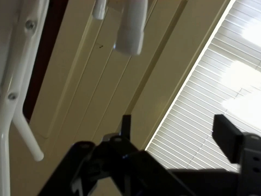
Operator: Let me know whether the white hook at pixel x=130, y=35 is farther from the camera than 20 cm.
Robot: no
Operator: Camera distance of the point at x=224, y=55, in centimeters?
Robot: about 69.5 cm
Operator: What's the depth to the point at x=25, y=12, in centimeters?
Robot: about 19.4 cm
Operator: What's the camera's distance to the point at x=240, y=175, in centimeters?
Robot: about 8.1 cm
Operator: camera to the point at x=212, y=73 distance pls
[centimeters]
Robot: about 71.9 cm
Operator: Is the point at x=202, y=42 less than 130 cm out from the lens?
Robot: yes
